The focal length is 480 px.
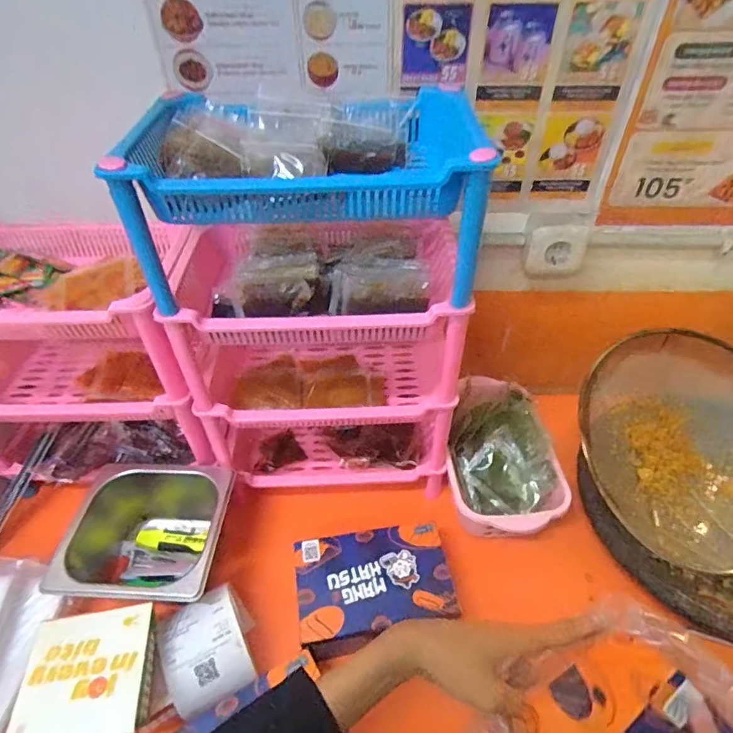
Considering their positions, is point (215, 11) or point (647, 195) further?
point (647, 195)

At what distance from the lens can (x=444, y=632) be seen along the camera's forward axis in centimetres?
36.5

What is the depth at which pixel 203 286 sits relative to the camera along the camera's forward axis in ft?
1.71

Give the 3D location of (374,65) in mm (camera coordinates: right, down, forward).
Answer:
(10, -340, 546)

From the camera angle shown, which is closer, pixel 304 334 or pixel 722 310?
pixel 304 334

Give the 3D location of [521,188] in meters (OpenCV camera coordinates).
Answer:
(0.210, -0.241, 0.656)

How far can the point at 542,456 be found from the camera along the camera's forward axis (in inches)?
24.88

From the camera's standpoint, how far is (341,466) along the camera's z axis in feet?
2.31

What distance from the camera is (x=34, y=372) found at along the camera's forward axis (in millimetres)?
642

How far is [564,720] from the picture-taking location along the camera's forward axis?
1.111ft

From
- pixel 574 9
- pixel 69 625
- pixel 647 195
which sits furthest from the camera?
pixel 647 195

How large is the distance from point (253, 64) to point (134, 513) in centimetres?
56.5

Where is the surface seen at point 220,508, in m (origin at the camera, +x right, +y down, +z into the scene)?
(-0.170, 0.165, 0.561)

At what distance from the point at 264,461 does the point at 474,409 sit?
309 millimetres

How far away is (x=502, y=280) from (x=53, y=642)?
72.3 cm

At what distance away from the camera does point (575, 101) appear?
57.2cm

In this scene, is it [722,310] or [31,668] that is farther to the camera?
[722,310]

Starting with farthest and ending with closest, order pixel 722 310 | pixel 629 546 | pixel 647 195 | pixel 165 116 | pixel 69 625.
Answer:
pixel 722 310 > pixel 647 195 > pixel 629 546 > pixel 69 625 > pixel 165 116

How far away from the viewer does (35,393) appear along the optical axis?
2.083 feet

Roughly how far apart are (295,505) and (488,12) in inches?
24.55

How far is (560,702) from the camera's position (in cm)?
34.7

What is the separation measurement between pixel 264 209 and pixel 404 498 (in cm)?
46.4

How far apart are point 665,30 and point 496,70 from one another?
0.17 meters
